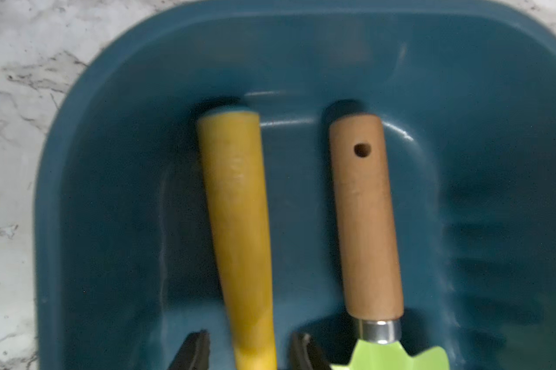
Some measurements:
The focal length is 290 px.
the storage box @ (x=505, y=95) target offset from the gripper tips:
Right: 9 cm, up: 7 cm, forward: 4 cm
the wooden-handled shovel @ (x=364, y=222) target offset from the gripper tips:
Right: 5 cm, up: 2 cm, forward: 4 cm
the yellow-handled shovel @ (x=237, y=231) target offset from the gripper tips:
Left: 0 cm, up: 2 cm, forward: 3 cm
